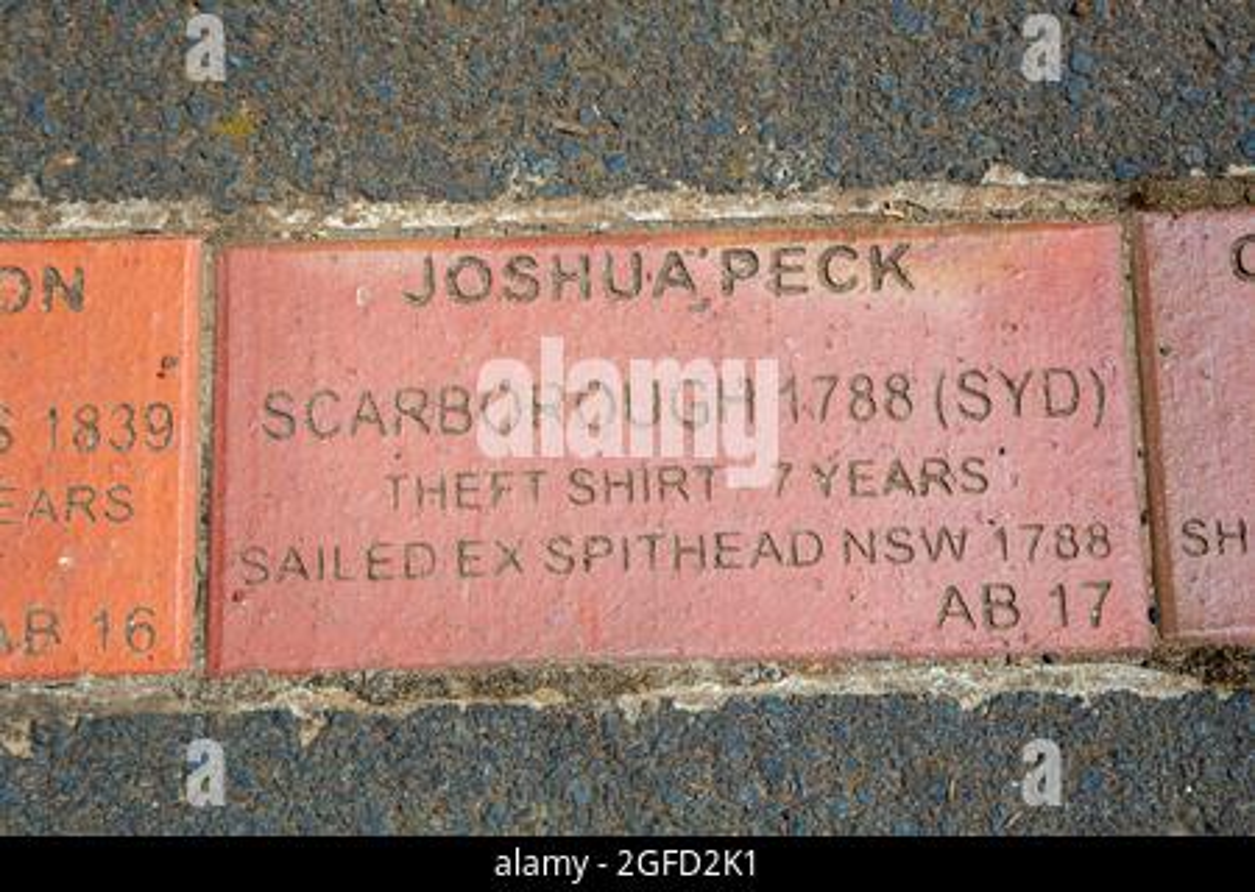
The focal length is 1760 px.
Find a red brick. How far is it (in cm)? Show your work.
Pixel: (637, 595)
Endpoints: (218, 469), (1130, 436)
Apparent size = √((1130 - 218)² + (469 - 436)²) = 913 px
Actual size ≈ 22.8 cm
Depth = focal length × actual size / apparent size = 1760 × 22.8 / 913 = 44.0 cm
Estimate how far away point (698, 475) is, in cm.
43.9
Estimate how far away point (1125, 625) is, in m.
0.437
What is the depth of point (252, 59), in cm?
46.4
